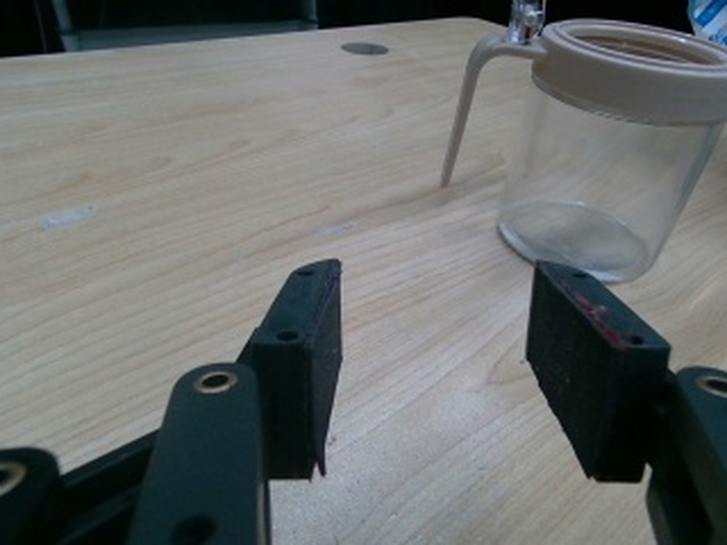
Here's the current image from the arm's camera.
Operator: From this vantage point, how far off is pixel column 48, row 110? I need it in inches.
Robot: About 13.2 inches.
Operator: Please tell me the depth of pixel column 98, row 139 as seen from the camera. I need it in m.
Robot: Close to 0.303 meters.
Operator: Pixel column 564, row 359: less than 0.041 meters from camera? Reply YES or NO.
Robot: NO
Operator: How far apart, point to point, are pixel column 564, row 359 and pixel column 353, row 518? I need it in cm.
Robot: Just about 7.9 centimeters.
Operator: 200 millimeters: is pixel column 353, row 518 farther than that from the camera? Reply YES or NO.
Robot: NO
